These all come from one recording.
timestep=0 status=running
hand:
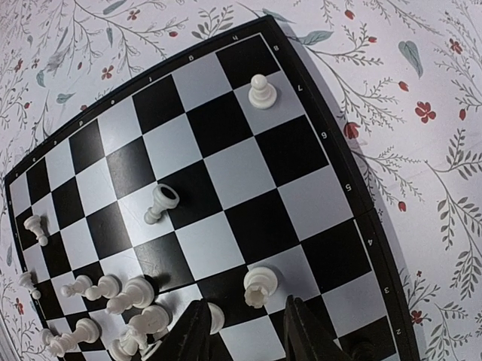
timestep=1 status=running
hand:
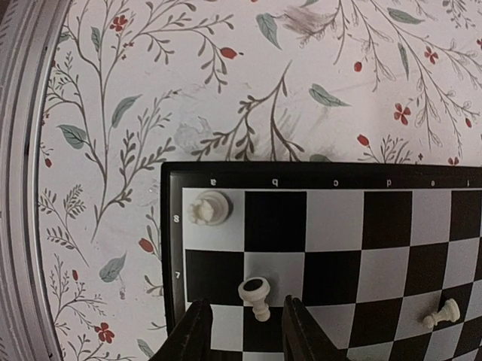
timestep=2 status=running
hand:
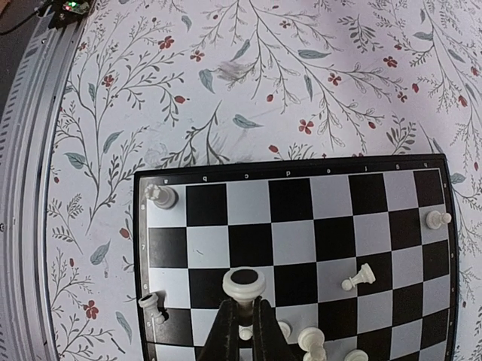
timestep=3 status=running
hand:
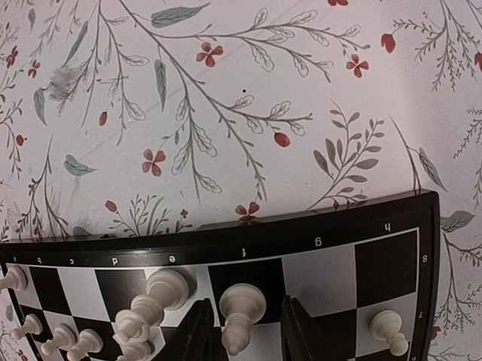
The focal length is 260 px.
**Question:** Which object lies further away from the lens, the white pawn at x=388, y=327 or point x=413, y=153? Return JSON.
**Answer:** {"result": "point x=413, y=153"}

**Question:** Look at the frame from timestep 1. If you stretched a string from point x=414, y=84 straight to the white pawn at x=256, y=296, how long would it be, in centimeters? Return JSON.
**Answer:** {"result_cm": 16.8}

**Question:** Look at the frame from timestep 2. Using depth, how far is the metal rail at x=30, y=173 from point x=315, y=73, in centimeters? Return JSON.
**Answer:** {"result_cm": 32.8}

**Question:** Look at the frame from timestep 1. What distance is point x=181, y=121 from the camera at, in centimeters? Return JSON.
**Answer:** {"result_cm": 15.1}

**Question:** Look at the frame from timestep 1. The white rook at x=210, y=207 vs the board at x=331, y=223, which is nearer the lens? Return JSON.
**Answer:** {"result": "white rook"}

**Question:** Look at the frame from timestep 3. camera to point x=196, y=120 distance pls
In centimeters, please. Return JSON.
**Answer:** {"result_cm": 12.2}

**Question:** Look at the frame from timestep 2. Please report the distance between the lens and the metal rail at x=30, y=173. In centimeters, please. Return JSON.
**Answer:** {"result_cm": 22.5}

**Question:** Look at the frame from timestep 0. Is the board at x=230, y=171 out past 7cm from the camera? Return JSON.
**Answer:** {"result": true}

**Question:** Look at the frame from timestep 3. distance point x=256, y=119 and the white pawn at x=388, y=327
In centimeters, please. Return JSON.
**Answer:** {"result_cm": 11.5}

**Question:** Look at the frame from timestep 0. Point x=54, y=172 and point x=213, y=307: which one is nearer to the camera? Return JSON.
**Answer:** {"result": "point x=213, y=307"}

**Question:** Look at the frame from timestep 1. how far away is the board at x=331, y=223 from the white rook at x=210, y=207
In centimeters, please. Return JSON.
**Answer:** {"result_cm": 6.4}

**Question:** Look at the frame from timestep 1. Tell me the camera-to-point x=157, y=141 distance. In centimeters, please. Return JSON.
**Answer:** {"result_cm": 15.1}

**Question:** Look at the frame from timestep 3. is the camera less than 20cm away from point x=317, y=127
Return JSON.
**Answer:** {"result": true}

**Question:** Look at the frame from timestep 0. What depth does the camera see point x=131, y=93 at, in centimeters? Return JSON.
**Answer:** {"result_cm": 15.7}

